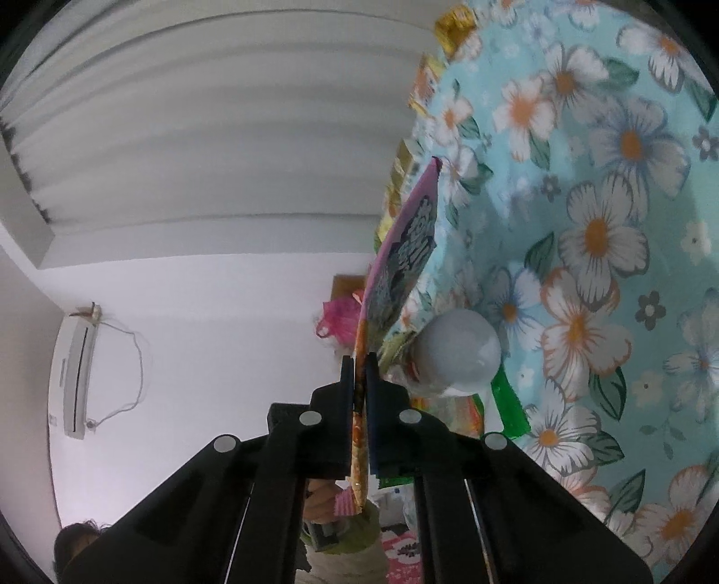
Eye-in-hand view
Comparing how far the spot at pixel x=540, y=334 and the spot at pixel x=478, y=187 are from the camera, the farther is the spot at pixel x=478, y=187.
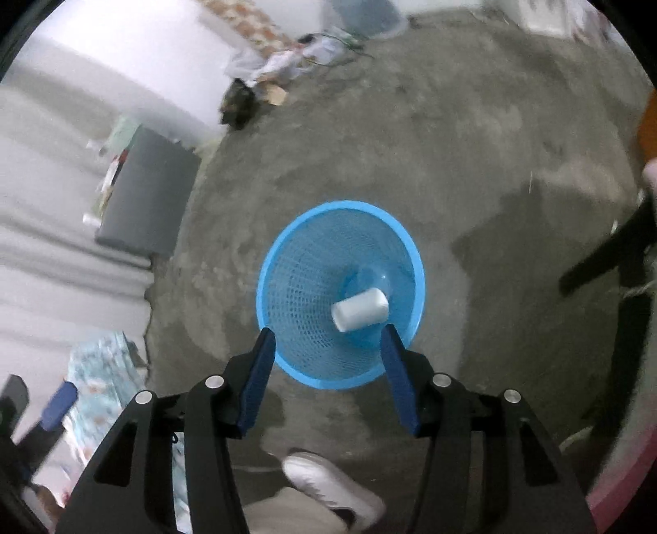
Comparing how far the spot at pixel x=138, y=357 and the spot at pixel x=485, y=87 are from the camera, the farther is the spot at pixel x=138, y=357.
